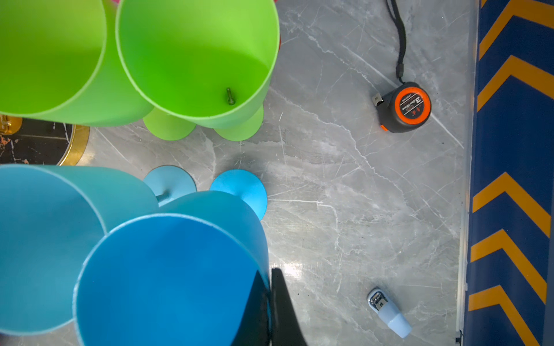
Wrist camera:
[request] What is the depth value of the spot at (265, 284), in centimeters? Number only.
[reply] 7.9
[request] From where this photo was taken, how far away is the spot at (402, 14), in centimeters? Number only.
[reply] 27.6
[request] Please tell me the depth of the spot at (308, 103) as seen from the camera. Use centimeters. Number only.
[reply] 27.2
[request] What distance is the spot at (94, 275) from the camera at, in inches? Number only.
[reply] 3.3
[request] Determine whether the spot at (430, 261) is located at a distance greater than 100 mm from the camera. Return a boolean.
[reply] True
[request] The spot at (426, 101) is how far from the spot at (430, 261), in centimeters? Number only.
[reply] 22.1
